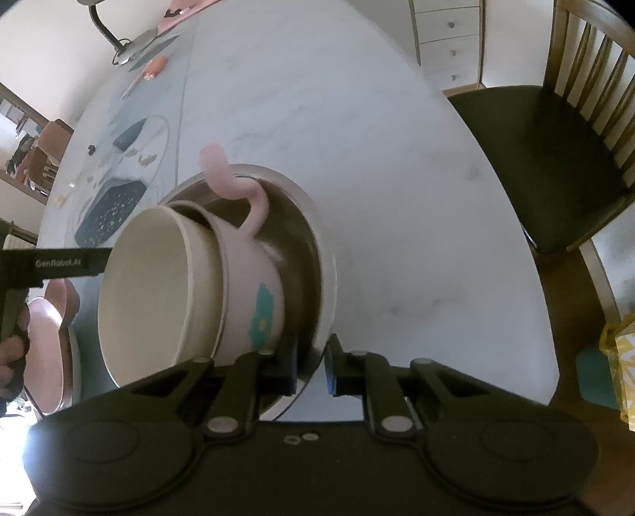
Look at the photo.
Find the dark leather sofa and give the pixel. I don't see the dark leather sofa anywhere in the frame.
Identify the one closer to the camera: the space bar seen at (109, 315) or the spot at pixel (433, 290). I'd need a view that shows the space bar, and this one doesn't.
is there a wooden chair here Yes.
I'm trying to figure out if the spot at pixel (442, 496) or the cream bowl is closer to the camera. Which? The spot at pixel (442, 496).
